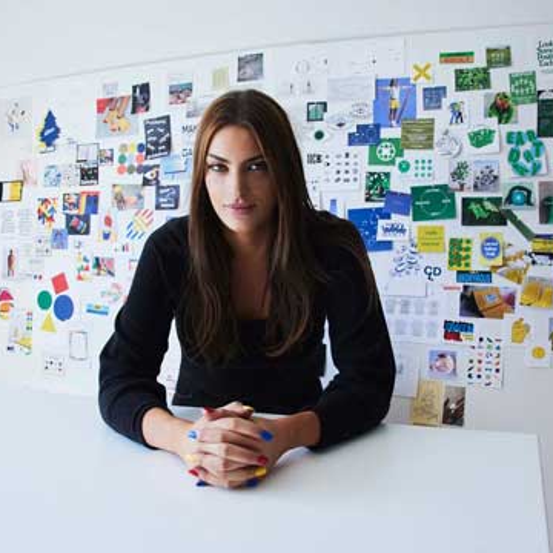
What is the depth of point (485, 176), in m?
1.485
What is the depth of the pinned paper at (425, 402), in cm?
157.6
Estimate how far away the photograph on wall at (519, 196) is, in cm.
146.3
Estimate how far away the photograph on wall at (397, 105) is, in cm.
154.5
